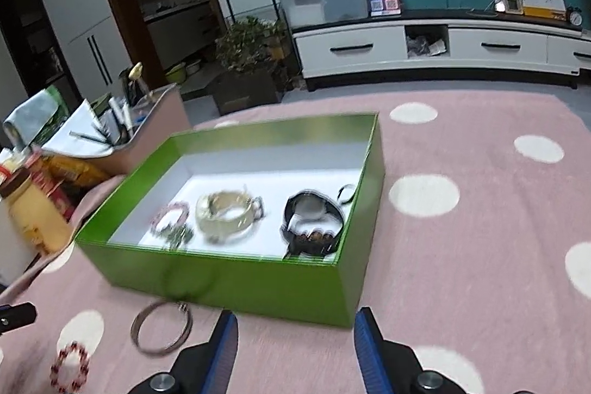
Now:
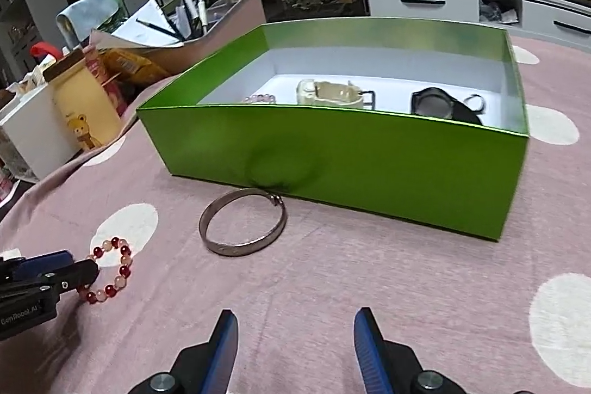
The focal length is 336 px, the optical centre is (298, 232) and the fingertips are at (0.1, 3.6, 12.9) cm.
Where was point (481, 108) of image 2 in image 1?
[351, 197]
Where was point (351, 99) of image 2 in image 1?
[244, 205]
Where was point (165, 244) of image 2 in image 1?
[110, 347]
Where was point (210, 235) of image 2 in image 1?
[140, 339]
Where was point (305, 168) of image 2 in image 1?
[203, 282]
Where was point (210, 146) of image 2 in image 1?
[134, 265]
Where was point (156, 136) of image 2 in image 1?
[92, 257]
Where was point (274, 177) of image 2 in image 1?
[182, 290]
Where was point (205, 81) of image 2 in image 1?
[129, 199]
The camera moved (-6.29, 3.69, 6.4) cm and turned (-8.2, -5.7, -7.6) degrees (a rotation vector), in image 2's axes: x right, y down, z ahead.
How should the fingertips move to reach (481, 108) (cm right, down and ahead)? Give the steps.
In image 1: (351, 197)
Lens distortion: too large to triangulate
Depth by eye: about 25.6 cm
Right of the camera: about 16.6 cm
Down from the camera: about -11.3 cm
Offset = (right, down, depth) - fingertips = (16.6, -11.3, 25.6) - (0.1, 3.6, 12.9) = (16.5, -14.9, 12.7) cm
Between the fingers? no
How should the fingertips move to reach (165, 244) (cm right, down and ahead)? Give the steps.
In image 1: (110, 347)
Lens distortion: too large to triangulate
Depth by eye: about 23.3 cm
Right of the camera: about -9.8 cm
Down from the camera: about 0.8 cm
Offset = (right, down, depth) - fingertips = (-9.8, 0.8, 23.3) - (0.1, 3.6, 12.9) = (-9.9, -2.8, 10.4) cm
Between the fingers? no
